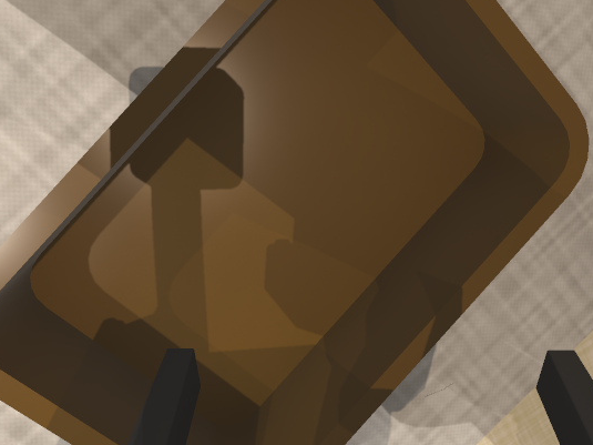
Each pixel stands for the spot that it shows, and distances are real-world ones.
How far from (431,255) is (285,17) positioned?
0.11 metres

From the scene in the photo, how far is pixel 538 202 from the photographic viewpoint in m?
0.18

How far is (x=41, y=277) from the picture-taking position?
0.21 metres

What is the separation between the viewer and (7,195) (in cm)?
20.2

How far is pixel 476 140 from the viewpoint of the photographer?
9.15 inches

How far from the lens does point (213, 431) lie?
225 mm

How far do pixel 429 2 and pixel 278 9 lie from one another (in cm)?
5.8

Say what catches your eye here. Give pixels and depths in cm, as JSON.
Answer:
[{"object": "bin", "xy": [279, 222], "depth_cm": 22.1}]

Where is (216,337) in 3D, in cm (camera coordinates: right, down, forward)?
(-3.3, 4.8, 22.5)

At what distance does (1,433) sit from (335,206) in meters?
0.16

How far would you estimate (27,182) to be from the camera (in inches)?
7.96

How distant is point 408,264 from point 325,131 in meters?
0.07

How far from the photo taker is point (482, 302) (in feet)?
0.82

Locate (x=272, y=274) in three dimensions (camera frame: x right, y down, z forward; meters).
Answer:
(-0.010, 0.022, 0.225)

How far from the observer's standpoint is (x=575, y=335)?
0.27 m
